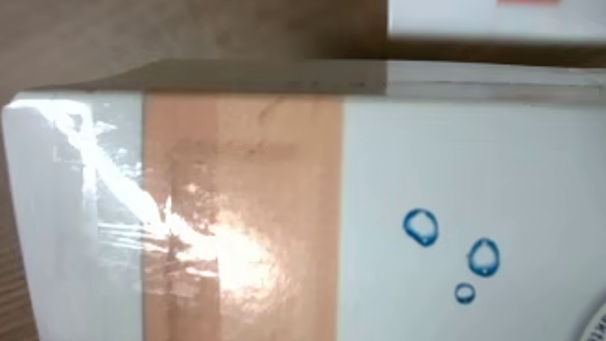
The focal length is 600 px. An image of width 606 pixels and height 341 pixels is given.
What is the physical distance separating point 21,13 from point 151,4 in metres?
0.03

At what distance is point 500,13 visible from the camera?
99 millimetres

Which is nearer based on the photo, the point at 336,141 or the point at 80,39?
the point at 336,141

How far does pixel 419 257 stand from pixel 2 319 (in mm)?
131

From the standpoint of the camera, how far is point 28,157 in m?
0.07

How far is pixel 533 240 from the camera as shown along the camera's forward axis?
57 mm

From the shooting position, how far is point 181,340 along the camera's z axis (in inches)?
2.62

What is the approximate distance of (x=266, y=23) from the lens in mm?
132

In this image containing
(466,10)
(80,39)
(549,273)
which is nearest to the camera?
(549,273)

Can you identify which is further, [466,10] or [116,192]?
[466,10]

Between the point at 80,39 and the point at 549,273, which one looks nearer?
the point at 549,273

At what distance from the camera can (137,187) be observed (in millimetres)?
65

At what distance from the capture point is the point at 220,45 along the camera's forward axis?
134 mm

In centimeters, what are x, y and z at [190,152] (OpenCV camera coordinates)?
(-1.1, -0.2, 6.3)

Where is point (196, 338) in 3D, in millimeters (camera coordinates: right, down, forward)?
(-11, 18, 66)

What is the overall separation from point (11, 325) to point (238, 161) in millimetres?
120

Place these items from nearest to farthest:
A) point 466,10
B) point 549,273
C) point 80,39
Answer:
1. point 549,273
2. point 466,10
3. point 80,39

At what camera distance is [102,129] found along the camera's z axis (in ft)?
0.21

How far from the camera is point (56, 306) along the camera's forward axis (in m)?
0.07

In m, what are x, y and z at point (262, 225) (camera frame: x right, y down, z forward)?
(-0.004, 0.006, 0.062)
